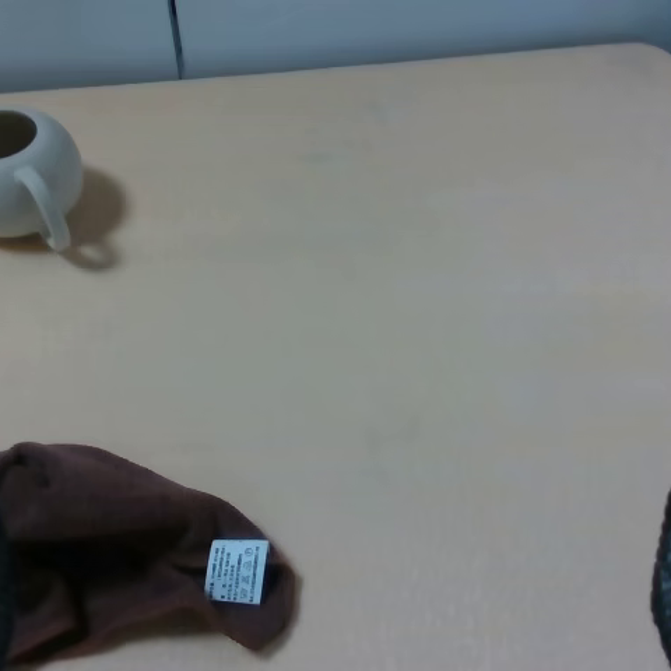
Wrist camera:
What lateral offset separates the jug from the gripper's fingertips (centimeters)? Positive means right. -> -16.5
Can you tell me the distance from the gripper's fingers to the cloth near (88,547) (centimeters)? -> 27.6
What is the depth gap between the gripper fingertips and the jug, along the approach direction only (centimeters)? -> 40.1
